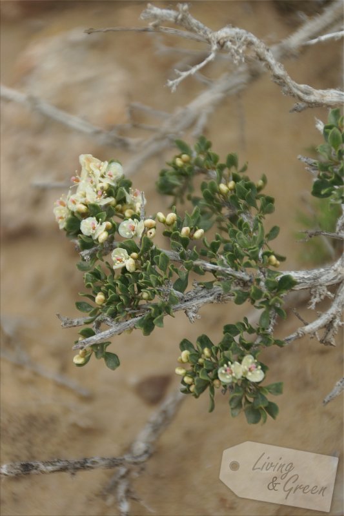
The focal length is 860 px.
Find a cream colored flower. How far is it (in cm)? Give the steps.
Location: (60, 212)
Edges: (61, 197), (61, 229)
Size in the image = 229 - 197 = 32 px
Real size ≈ 1.1 cm
Depth = focal length * real size / size in the image = 860 * 1.1 / 32 = 29.6 cm
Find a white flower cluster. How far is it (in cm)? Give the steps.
Location: (89, 193)
Edges: (62, 228), (105, 161)
Size in the image = sqrt((105 - 62)^2 + (228 - 161)^2) = 80 px
Real size ≈ 2.7 cm
Depth = focal length * real size / size in the image = 860 * 2.7 / 80 = 29.0 cm
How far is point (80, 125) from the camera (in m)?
0.436
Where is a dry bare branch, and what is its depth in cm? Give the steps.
Location: (238, 54)
Edges: (147, 8), (341, 104)
Size in the image = sqrt((341 - 147)^2 + (104 - 8)^2) = 216 px
Real size ≈ 8.0 cm
Depth = focal length * real size / size in the image = 860 * 8.0 / 216 = 31.9 cm
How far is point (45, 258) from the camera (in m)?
0.432
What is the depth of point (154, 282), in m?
0.275
